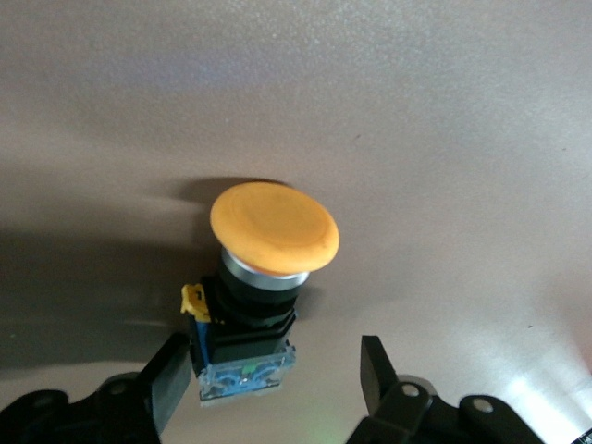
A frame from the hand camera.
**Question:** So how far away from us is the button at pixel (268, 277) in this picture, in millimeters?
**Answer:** about 101 mm

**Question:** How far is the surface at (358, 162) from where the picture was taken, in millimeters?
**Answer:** about 129 mm

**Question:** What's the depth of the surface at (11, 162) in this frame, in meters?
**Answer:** about 0.088 m

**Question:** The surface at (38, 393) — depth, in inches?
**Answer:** about 4.0 in

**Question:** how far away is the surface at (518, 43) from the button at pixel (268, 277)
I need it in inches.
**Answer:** about 4.7 in

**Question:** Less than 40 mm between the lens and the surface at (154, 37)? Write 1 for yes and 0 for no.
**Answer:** 0

